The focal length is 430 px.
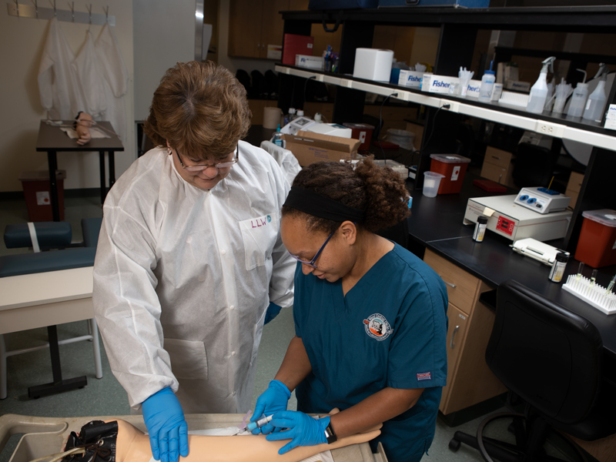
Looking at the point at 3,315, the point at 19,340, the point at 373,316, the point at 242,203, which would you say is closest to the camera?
the point at 373,316

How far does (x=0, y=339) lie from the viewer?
200 centimetres

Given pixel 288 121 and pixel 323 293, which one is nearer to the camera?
pixel 323 293

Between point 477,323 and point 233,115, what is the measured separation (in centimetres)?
145

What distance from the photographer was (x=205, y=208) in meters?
1.20

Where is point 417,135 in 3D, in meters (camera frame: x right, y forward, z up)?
(1.49, 5.86, 1.29)

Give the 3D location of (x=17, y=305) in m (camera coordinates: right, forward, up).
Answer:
(-1.13, 1.71, -0.29)

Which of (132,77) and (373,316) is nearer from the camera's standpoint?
(373,316)

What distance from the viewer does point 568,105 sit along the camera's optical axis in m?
2.15

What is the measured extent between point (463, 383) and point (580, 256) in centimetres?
80

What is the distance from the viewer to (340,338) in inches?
42.9

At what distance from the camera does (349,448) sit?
1.04 m

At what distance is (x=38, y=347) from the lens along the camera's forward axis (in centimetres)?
218

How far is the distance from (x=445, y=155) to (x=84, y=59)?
3336 millimetres

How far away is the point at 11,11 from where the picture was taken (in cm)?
376

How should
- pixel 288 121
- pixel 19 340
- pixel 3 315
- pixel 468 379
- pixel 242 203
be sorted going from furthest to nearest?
pixel 288 121
pixel 19 340
pixel 468 379
pixel 3 315
pixel 242 203

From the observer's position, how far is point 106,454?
3.04ft

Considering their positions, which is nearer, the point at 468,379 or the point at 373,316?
the point at 373,316

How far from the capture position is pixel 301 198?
972mm

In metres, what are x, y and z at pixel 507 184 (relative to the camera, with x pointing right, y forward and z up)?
(2.51, 5.40, 0.58)

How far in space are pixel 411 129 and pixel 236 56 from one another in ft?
9.05

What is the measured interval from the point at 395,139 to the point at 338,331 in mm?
3150

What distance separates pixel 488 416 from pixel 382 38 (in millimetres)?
6089
